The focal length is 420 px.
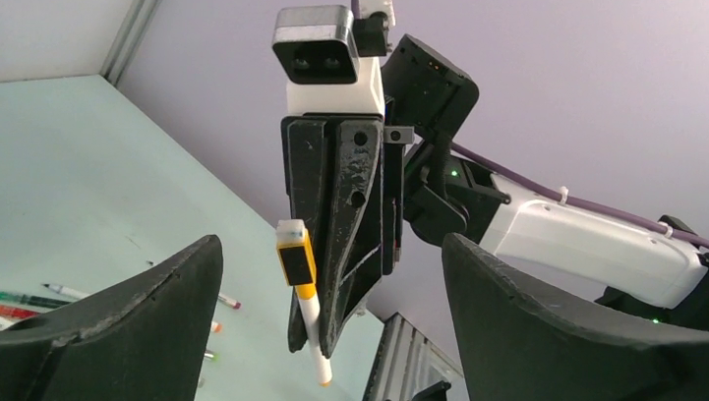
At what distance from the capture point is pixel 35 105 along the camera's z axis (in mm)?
601

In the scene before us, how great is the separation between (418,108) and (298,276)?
17.3 centimetres

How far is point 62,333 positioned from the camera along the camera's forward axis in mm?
63

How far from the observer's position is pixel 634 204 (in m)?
0.683

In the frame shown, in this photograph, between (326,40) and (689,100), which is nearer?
(326,40)

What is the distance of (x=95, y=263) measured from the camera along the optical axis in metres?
0.491

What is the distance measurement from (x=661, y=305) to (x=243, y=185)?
0.672 metres

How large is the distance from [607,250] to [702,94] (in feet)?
1.447

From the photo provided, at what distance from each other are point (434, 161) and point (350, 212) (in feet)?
0.377

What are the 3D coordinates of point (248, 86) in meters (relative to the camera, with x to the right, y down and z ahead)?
(-0.193, -0.206, 0.754)

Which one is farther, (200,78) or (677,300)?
(200,78)

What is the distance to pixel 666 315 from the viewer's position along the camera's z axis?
0.366 meters

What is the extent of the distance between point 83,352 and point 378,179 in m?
0.189

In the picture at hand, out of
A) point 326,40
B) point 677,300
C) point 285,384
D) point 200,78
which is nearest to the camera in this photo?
point 326,40

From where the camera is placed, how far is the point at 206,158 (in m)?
0.822

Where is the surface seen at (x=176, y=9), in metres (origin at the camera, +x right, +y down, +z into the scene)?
(-0.318, -0.342, 0.733)

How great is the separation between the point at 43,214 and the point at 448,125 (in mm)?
483

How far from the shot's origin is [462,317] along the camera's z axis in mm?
126

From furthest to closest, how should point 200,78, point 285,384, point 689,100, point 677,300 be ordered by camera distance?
1. point 200,78
2. point 689,100
3. point 285,384
4. point 677,300

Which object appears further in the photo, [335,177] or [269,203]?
[269,203]

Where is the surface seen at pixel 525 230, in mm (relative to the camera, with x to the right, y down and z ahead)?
(135, 24, 339)

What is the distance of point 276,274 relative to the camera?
692 millimetres

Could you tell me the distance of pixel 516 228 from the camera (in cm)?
33.7
